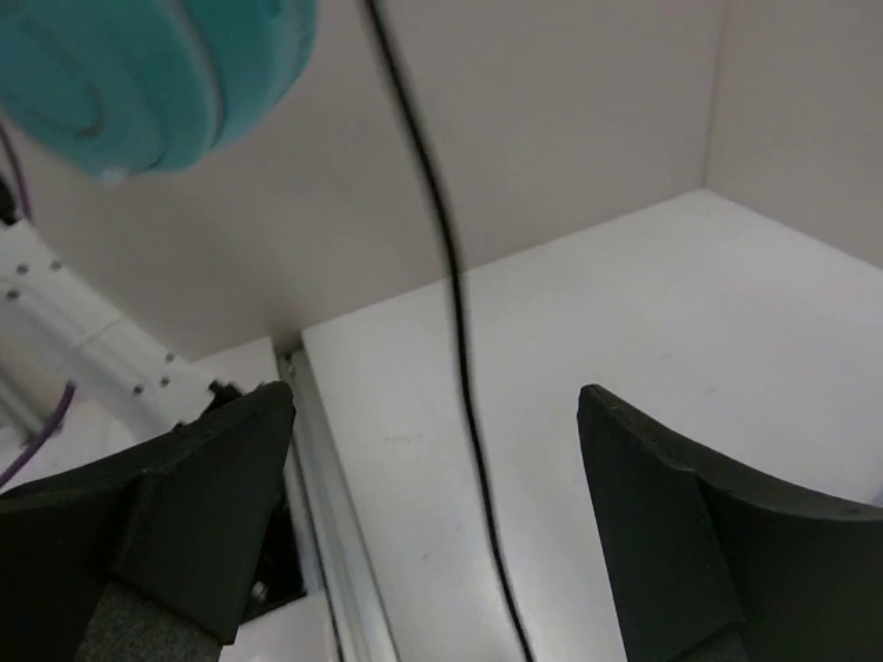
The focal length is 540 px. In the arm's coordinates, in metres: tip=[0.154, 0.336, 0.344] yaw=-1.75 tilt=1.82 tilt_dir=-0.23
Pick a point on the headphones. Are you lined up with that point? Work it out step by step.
Headphones: pixel (127, 86)
Going straight down, the gripper lands: below the picture
Gap right in the picture ≈ -0.052 m
Gap up in the picture ≈ 0.015 m
Picture right, in the arm's axes = (cos(yaw), sin(yaw)) = (cos(-1.75), sin(-1.75)) = (-0.178, -0.984)
Picture up, in the arm's axes = (-sin(yaw), cos(yaw)) = (0.984, -0.178)
Move = gap right × picture right + gap up × picture up = -0.052 × (-0.178, -0.984) + 0.015 × (0.984, -0.178) = (0.024, 0.048) m
Goal = tip + move = (0.154, 0.336) + (0.024, 0.048) = (0.178, 0.384) m
Distance to move = √(0.024² + 0.048²) = 0.054 m
Lined up (within 0.02 m)? 0.054 ≥ 0.02, so no
